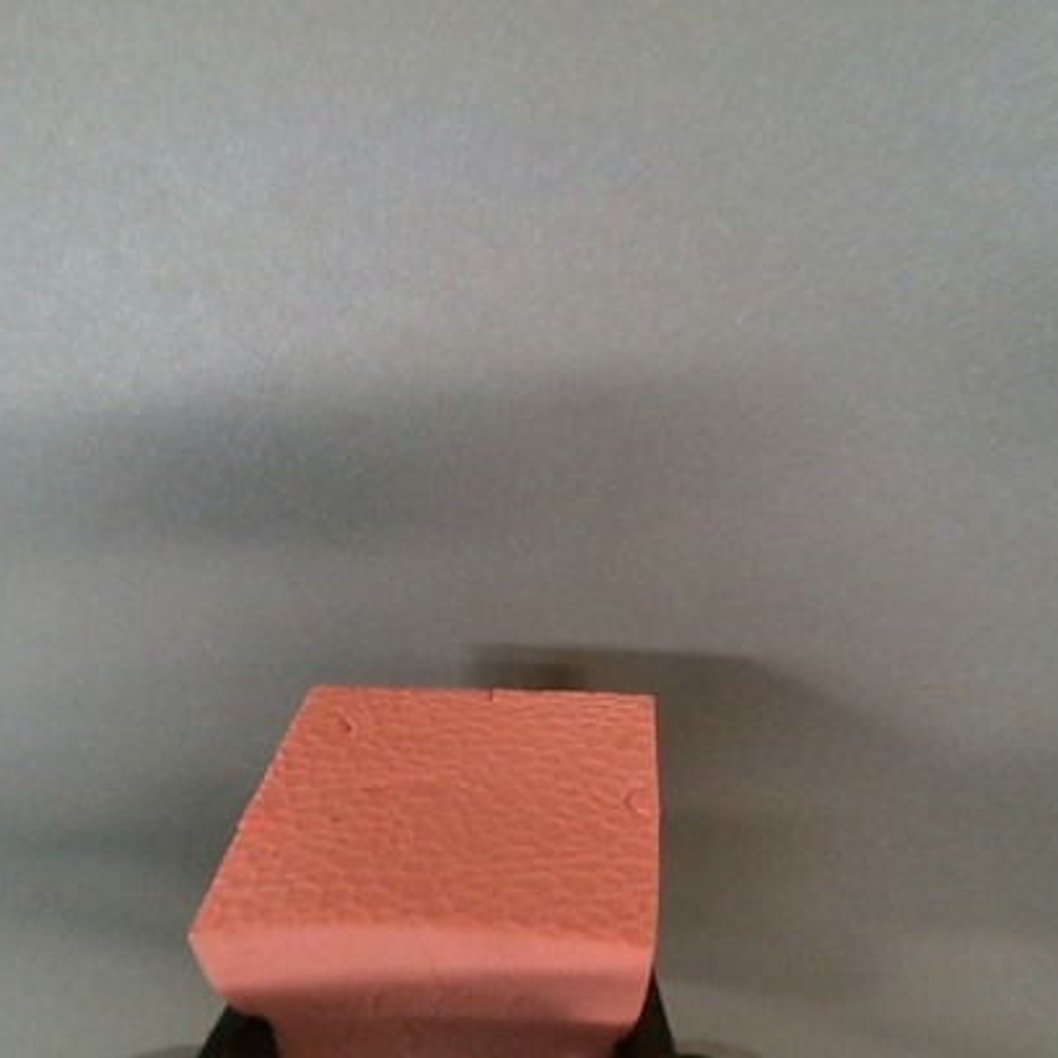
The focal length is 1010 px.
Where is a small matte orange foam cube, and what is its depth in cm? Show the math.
Pixel: (429, 906)
Opposite edges: (200, 959), (648, 971)
Size in pixels = sqrt((648 - 200)^2 + (971 - 959)^2) = 448 px
Actual size ≈ 5.5 cm
Depth = focal length * actual size / size in pixels = 1010 * 5.5 / 448 = 12.4 cm
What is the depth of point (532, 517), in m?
0.201
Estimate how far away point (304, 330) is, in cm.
20.2
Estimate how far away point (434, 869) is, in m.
0.128
